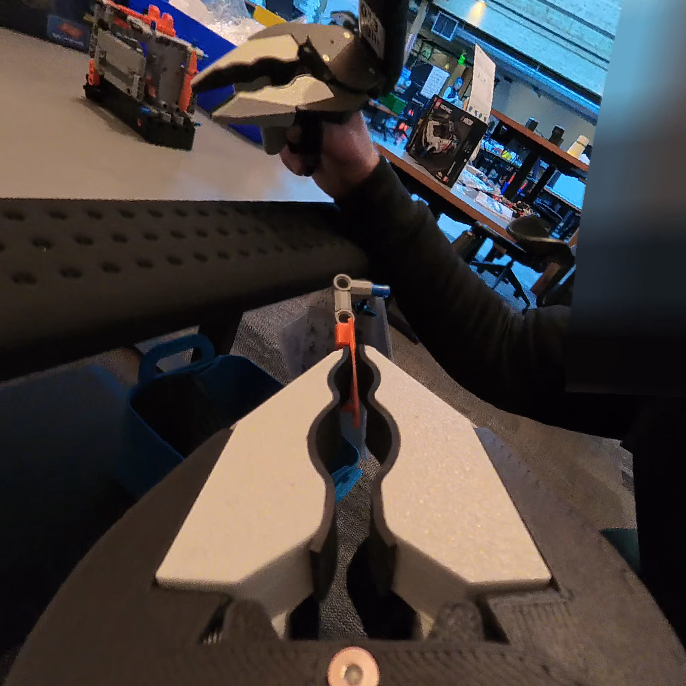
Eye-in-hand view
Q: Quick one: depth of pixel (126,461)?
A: 31.5 in, roughly.
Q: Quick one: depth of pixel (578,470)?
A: 69.5 in, roughly.
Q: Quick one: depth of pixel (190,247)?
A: 11.7 in, roughly.
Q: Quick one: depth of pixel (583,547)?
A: 2.5 in, roughly.
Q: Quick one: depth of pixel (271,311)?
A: 68.6 in, roughly.
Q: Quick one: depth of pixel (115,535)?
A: 2.7 in, roughly.
